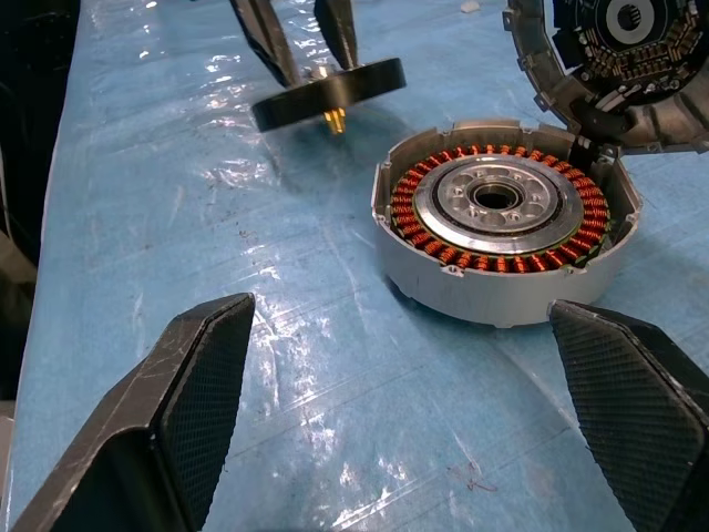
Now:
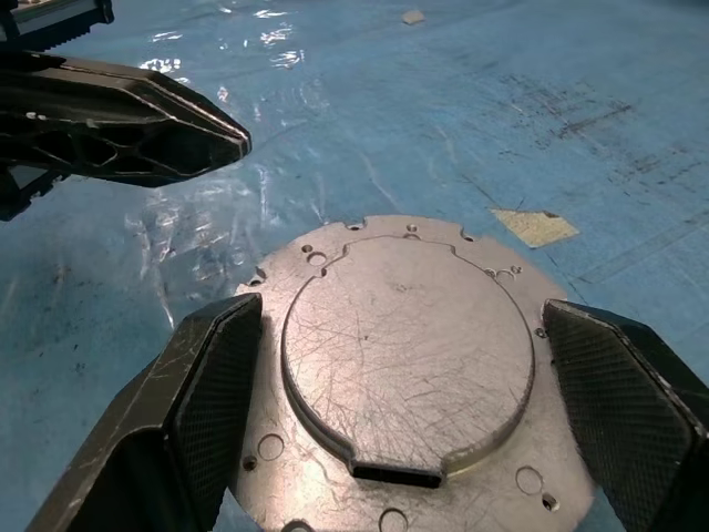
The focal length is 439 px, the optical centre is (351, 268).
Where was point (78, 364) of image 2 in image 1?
[240, 233]
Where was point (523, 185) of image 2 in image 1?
hidden
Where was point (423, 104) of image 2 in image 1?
[485, 67]
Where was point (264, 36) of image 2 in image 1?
hidden
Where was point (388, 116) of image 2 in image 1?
[456, 77]
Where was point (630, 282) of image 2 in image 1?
[668, 172]
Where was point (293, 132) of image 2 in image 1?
hidden
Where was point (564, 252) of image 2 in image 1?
hidden
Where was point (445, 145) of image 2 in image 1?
[507, 94]
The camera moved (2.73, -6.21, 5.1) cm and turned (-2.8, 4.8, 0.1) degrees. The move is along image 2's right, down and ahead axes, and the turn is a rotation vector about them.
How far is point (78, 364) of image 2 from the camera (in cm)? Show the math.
In image 1: (240, 233)
Lens distortion: small
With the camera's turn undone = (240, 233) rotated by (2.8, -4.8, -0.1) degrees = (199, 210)
Parallax in y = 210 − 364 = -154 px
Pixels from centre = 210 − 268 = -58 px
Depth = (focal length × move down − pixels from centre × move ahead) / parallax = (439 × (-6.21) − (-58) × 5.1) / (-154) = (-2726.19 − (-295.8)) / (-154) = -2430.39 / (-154) = 15.8 cm
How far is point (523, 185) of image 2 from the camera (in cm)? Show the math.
In image 1: hidden, so can't triangulate
Estimated depth ≈ 20.8 cm
